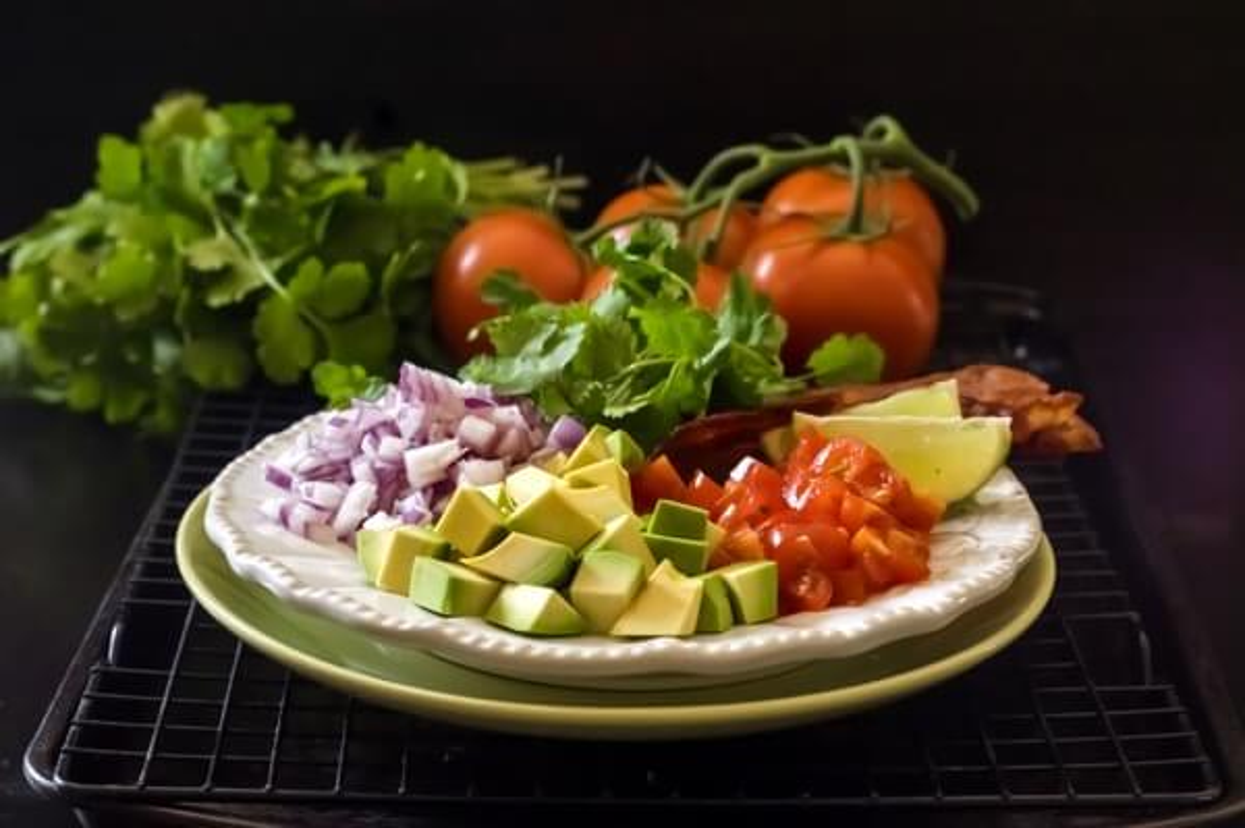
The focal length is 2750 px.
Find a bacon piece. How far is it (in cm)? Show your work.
Location: (976, 399)
Opposite edges: (660, 449), (1080, 403)
Span in pixels = sqrt((1080 - 660)**2 + (449 - 403)**2) = 423 px
Actual span ~ 13.5 cm
Distance = focal length * actual span / span in pixels = 2750 * 13.5 / 423 = 87.8 cm
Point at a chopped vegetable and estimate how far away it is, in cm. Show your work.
Location: (405, 455)
Opposite edges: (264, 505), (575, 422)
Span in pixels = sqrt((575 - 264)**2 + (505 - 422)**2) = 322 px
Actual span ~ 9.8 cm
Distance = focal length * actual span / span in pixels = 2750 * 9.8 / 322 = 83.7 cm
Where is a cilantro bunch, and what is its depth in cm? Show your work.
Location: (652, 343)
Opposite edges: (482, 330), (880, 355)
Span in pixels = sqrt((880 - 482)**2 + (355 - 330)**2) = 399 px
Actual span ~ 12.6 cm
Distance = focal length * actual span / span in pixels = 2750 * 12.6 / 399 = 86.8 cm
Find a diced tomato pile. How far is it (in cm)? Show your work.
Location: (810, 517)
Opposite edges: (631, 484), (926, 542)
Span in pixels = sqrt((926 - 631)**2 + (542 - 484)**2) = 301 px
Actual span ~ 8.7 cm
Distance = focal length * actual span / span in pixels = 2750 * 8.7 / 301 = 79.5 cm
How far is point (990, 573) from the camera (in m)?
0.776
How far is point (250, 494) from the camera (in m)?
0.843
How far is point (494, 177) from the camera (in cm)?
115.3
